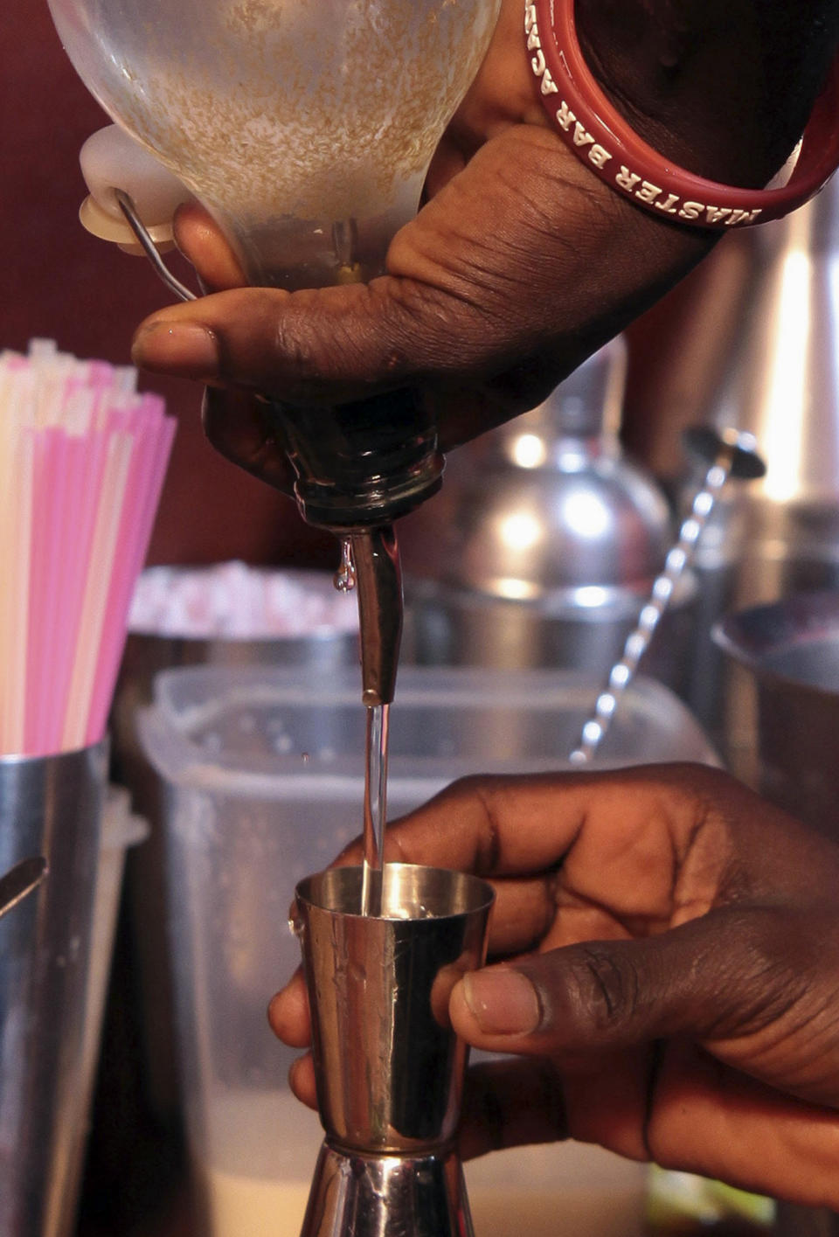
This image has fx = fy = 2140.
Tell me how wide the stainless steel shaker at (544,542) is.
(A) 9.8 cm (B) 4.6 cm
(A) 9.8 cm
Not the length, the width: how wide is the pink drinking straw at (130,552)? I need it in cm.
0.6 cm.
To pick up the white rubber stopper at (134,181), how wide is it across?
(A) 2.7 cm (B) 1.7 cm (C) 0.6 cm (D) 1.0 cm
(A) 2.7 cm
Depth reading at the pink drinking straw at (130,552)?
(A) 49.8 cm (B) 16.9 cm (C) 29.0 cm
(A) 49.8 cm
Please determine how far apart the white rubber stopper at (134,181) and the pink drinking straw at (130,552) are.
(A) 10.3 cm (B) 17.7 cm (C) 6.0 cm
(A) 10.3 cm
